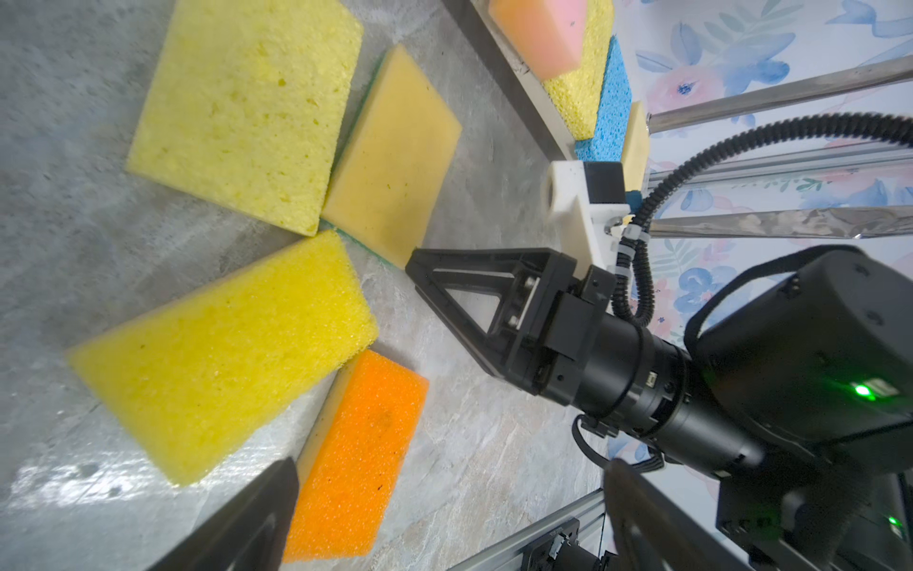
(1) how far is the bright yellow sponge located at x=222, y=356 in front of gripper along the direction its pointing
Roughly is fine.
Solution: About 6 cm.
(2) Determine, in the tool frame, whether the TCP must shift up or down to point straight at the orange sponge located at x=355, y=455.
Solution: Down.
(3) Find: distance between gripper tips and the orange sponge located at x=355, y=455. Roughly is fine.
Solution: About 14 cm.
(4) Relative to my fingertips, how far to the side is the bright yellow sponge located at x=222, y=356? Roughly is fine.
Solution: Left 10 cm.
